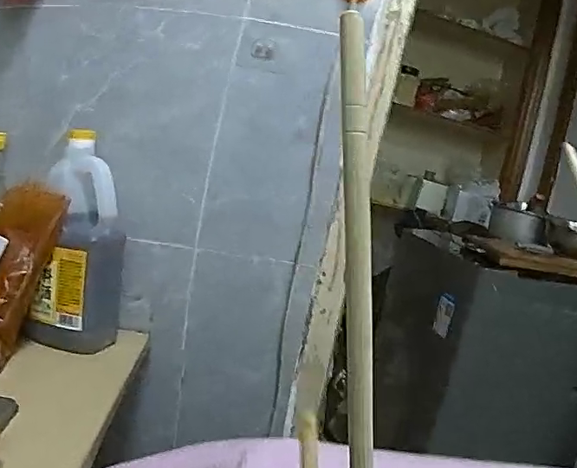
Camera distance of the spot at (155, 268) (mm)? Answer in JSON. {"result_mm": 667}
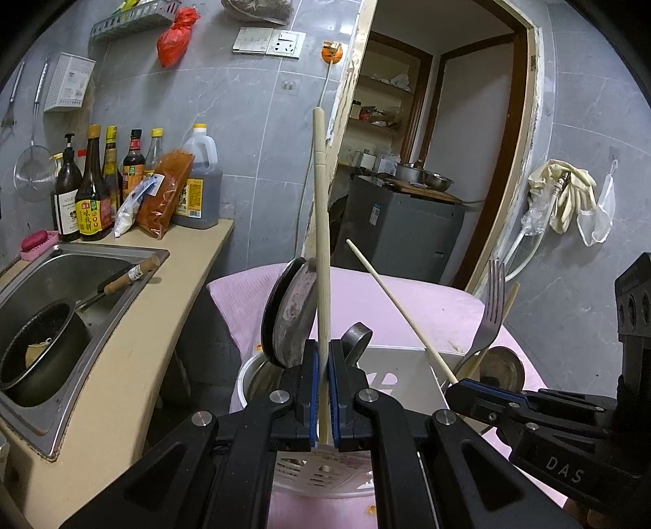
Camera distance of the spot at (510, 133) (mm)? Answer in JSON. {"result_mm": 647}
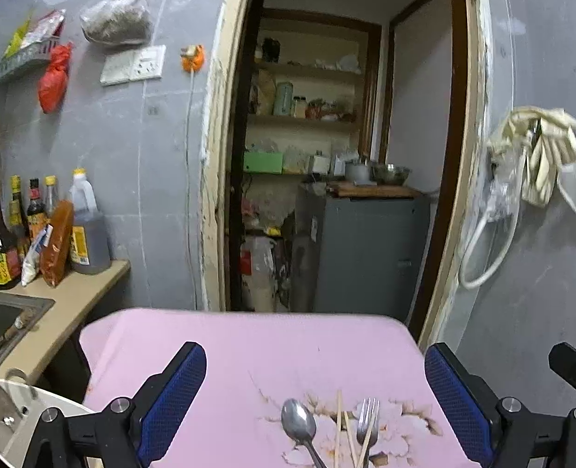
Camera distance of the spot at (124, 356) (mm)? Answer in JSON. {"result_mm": 318}
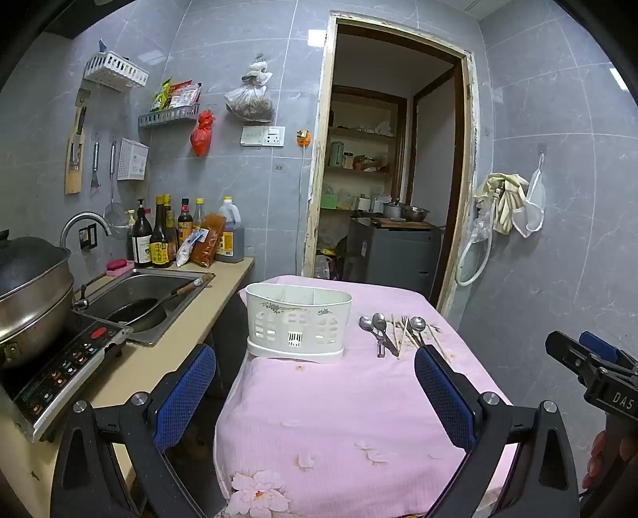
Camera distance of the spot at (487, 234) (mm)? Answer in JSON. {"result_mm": 846}
